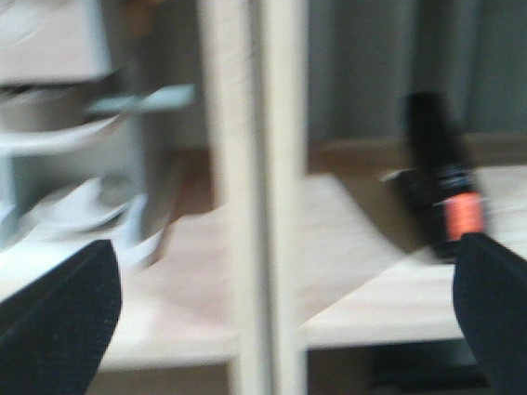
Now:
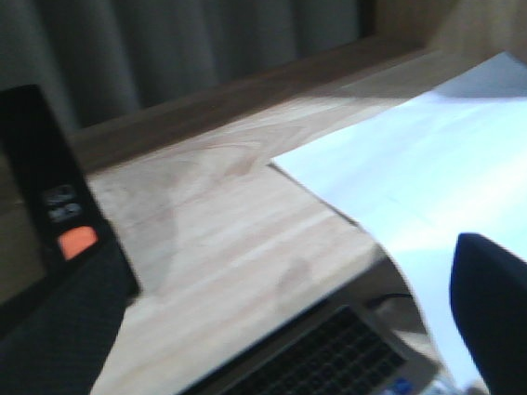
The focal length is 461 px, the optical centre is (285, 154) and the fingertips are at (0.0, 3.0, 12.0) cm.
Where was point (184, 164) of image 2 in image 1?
[515, 183]
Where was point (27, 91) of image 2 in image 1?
[426, 98]
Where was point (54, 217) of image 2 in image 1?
[447, 184]
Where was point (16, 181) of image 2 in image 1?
[414, 156]
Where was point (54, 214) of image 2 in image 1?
[448, 181]
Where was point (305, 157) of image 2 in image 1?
out of view
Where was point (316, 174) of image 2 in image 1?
out of view
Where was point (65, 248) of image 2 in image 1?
[455, 206]
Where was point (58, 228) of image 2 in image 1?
[450, 192]
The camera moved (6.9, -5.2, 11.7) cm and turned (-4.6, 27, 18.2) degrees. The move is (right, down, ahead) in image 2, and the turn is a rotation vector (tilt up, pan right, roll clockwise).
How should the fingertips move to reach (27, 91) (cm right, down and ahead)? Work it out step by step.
Match in image 1: (426, 98)
Lens distortion: small
Corrected for the turn = (426, 98) rotated by (4.6, -27, -18.2) degrees = (177, 55)
Parallax in x = 177 − 27 = 150 px
Pixels from centre = 177 − 285 = -108 px
Depth = (focal length × move right − pixels from centre × move ahead) / parallax = (461 × 6.9 − (-108) × 11.7) / 150 = (3180.9 − (-1263.6)) / 150 = 4444.5 / 150 = 29.6 cm
Right of the camera ≈ -16.4 cm
Down from the camera ≈ -4.0 cm
From the fingertips = (right, down, depth) − fingertips = (-16.4, -4.0, 29.6) − (0.0, 3.0, 12.0) = (-16.4, -7.0, 17.6) cm
Would closing now pinch that exact spot? no
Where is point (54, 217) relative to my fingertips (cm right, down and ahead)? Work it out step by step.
Match in image 1: (447, 184)
Lens distortion: small
Corrected for the turn = (447, 184) rotated by (4.6, -27, -18.2) degrees = (222, 131)
Parallax in x = 222 − 54 = 168 px
Pixels from centre = 222 − 285 = -63 px
Depth = (focal length × move right − pixels from centre × move ahead) / parallax = (461 × 6.9 − (-63) × 11.7) / 168 = (3180.9 − (-737.1)) / 168 = 3918 / 168 = 23.3 cm
Right of the camera = (x − centre x) × depth / focal length = (54 − 285) × 23.3 / 461 = -11.7 cm
Down from the camera = (y − centre y) × depth / focal length = (217 − 154) × 23.3 / 461 = 3.2 cm
From the fingertips = (right, down, depth) − fingertips = (-11.7, 3.2, 23.3) − (0.0, 3.0, 12.0) = (-11.7, 0.2, 11.3) cm
Would closing now pinch that exact spot? no
